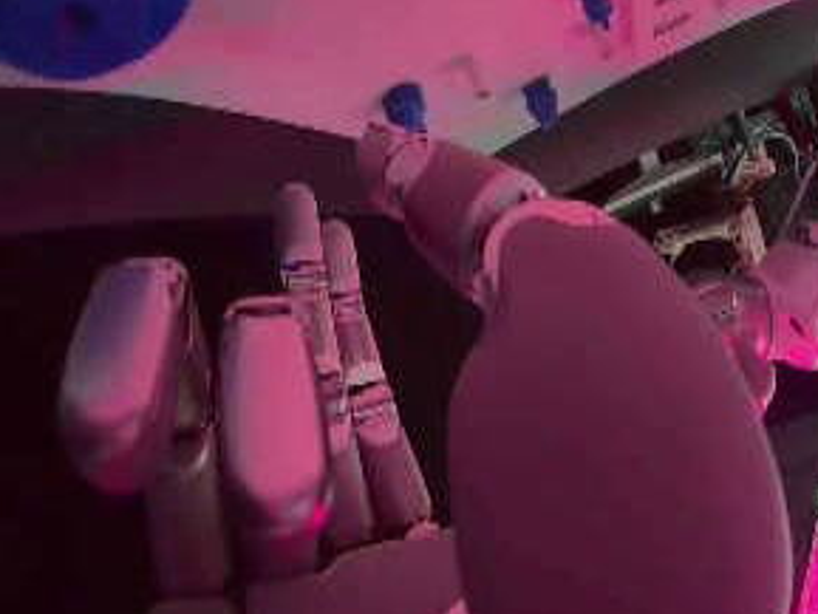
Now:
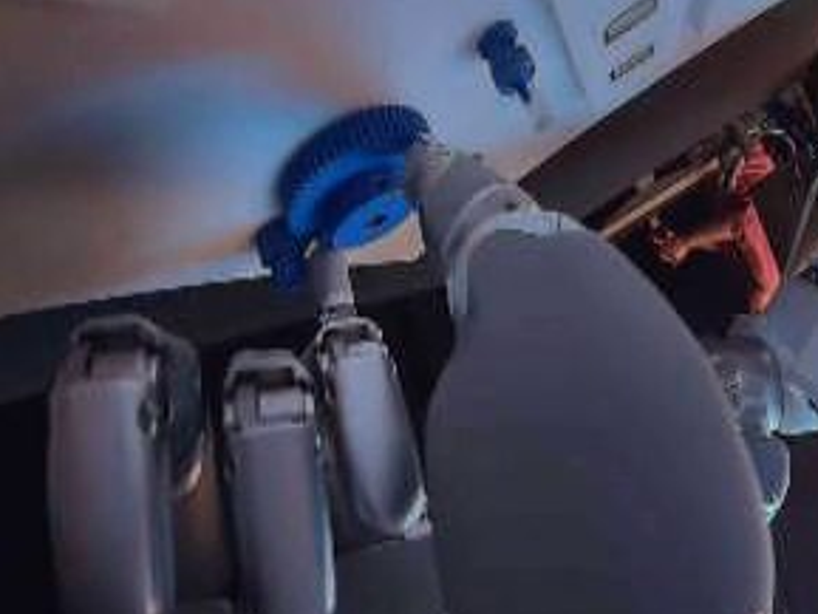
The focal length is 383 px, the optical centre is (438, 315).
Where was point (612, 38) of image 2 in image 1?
[661, 2]
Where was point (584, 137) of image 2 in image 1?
[621, 84]
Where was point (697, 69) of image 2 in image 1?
[717, 46]
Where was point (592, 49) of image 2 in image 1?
[648, 7]
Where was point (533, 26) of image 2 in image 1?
out of view
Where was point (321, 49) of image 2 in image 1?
out of view
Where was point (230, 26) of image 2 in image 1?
out of view
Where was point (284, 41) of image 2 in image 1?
out of view
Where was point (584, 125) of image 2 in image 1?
[624, 73]
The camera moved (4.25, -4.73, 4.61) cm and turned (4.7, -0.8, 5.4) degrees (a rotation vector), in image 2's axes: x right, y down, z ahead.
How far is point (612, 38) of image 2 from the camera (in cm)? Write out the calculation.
Same point in image 1: (661, 2)
Lens distortion: too large to triangulate
Depth by eye: about 12.3 cm
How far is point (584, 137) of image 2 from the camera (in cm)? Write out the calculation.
Same point in image 1: (621, 84)
Lens distortion: too large to triangulate
Depth by eye: about 24.2 cm
